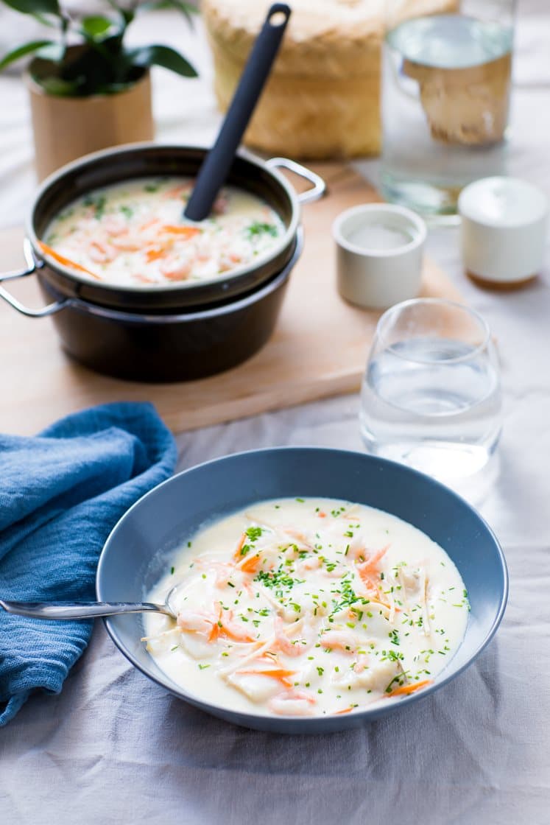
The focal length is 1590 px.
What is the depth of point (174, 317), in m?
1.01
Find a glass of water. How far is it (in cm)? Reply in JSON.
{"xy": [433, 390], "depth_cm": 100.4}
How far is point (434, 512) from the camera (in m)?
0.90
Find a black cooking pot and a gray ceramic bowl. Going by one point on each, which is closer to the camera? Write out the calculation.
Black cooking pot: at (167, 166), depth: about 114.5 cm
Gray ceramic bowl: at (281, 480), depth: about 93.1 cm
Comparison: 93.1 < 114.5
Closer: gray ceramic bowl
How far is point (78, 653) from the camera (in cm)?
87.0
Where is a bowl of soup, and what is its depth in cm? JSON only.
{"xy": [305, 586], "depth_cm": 86.7}
